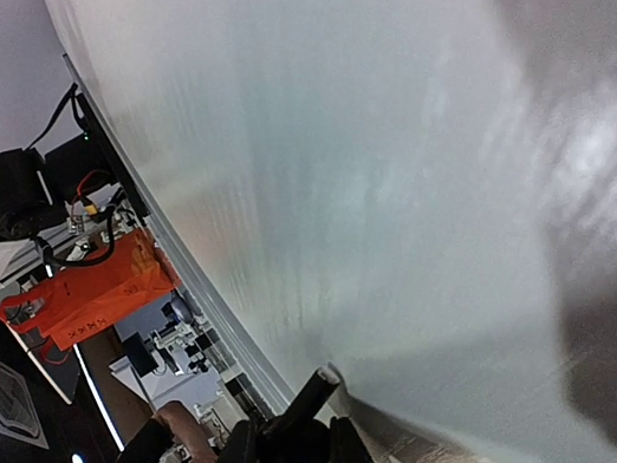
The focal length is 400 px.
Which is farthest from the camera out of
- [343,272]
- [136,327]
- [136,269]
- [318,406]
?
[136,327]

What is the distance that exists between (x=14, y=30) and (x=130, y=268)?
493 millimetres

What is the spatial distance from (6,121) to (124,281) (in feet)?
1.246

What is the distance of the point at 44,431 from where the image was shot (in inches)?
110.34

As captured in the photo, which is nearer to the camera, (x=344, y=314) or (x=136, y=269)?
(x=344, y=314)

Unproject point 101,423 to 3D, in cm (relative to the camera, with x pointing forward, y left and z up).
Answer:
(320.9, 196.4, -185.4)

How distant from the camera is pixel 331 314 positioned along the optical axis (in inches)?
3.08

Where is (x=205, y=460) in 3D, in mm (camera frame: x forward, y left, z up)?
(745, 214, -488)

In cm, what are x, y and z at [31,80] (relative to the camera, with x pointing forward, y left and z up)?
(48.0, 41.7, 22.9)

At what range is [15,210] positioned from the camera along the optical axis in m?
0.305

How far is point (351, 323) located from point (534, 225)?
0.152ft

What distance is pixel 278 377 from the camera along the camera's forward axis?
16.0 cm

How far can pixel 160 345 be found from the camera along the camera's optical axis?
342.1cm

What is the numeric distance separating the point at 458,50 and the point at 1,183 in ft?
1.360

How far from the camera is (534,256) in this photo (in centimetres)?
3.2

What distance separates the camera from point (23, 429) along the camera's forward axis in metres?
2.574

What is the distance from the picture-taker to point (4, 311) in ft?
2.090

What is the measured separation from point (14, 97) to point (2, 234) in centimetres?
30.7

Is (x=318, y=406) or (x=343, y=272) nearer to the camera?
(x=343, y=272)

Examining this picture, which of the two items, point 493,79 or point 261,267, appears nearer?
point 493,79

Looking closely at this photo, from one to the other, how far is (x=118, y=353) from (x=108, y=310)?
10.979 feet

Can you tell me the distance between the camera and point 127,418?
3323 mm

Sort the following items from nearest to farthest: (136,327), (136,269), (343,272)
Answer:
(343,272) < (136,269) < (136,327)
